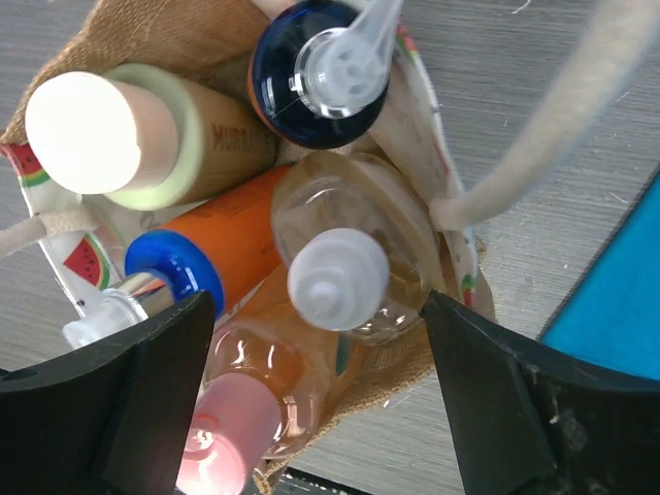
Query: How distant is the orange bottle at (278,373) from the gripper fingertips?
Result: 1.2 in.
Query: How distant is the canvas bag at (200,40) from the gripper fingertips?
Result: 6.1 in.
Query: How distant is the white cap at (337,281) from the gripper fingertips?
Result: 1.4 in.
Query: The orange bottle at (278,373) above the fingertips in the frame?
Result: No.
